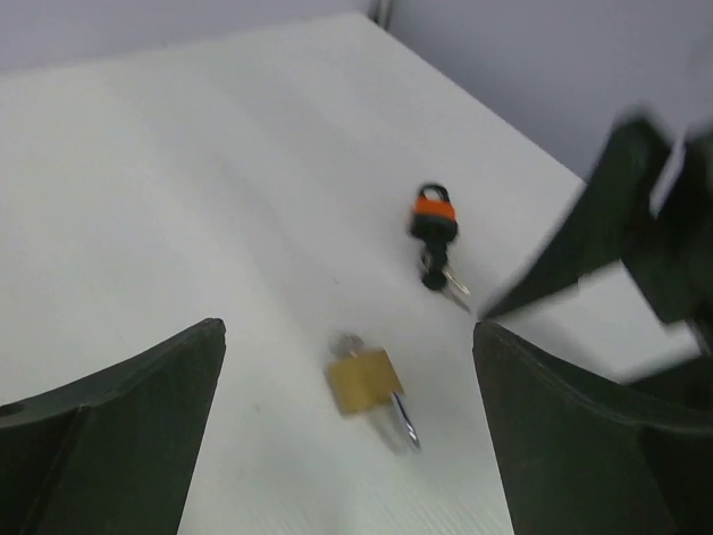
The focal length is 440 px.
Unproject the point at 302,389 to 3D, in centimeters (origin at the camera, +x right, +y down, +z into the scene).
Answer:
(-4.0, 9.0, 32.7)

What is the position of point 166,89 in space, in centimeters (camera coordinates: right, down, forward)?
(-22.0, -20.6, 50.9)

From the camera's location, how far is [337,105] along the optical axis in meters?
0.55

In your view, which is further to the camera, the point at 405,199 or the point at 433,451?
the point at 405,199

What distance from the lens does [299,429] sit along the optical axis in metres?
0.31

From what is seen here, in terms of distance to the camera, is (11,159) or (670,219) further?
(11,159)

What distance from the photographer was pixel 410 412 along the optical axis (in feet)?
1.09

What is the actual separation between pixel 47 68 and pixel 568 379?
1.998 feet

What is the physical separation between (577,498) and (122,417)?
0.09 metres

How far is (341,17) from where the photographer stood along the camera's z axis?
697 mm

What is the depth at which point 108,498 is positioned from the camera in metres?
0.08

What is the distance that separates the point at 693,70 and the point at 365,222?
0.40 meters

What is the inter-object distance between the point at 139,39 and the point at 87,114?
0.14 meters

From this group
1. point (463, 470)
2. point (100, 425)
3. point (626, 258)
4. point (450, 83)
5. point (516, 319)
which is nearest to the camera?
point (100, 425)

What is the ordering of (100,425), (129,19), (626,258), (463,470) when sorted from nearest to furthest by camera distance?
(100,425) < (626,258) < (463,470) < (129,19)

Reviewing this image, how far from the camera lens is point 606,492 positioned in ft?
0.23

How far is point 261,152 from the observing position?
0.47 meters

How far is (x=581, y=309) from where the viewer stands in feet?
1.40

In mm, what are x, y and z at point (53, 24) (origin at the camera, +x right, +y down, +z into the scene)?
(-322, -259, 470)

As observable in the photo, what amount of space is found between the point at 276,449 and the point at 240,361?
70 millimetres

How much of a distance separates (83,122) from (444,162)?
393 millimetres

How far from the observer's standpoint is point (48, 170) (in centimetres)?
40.5

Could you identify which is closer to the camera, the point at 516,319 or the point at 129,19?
the point at 516,319
